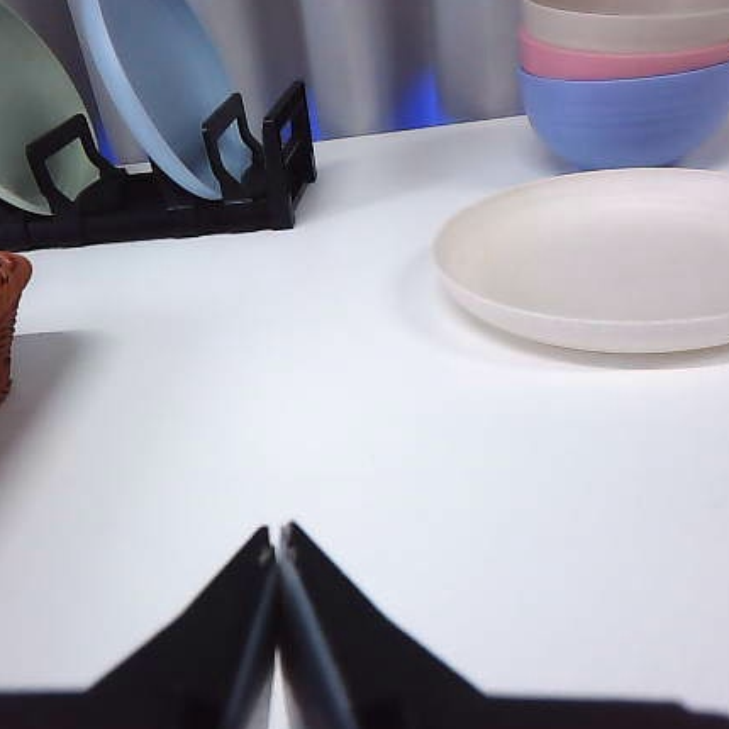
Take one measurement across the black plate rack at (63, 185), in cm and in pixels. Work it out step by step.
True span ≈ 9.6 cm
Endpoints: (56, 128), (72, 246)
Apparent span = √((72 - 56)² + (246 - 128)²) = 119 px
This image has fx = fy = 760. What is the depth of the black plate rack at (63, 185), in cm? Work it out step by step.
Depth = focal length · true span / apparent span = 760 · 9.6 / 119 = 61.3 cm
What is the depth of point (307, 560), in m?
0.113
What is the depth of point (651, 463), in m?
0.291
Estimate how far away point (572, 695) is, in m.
0.218
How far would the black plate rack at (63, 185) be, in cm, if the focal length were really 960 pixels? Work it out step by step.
Depth = focal length · true span / apparent span = 960 · 9.6 / 119 = 77.4 cm
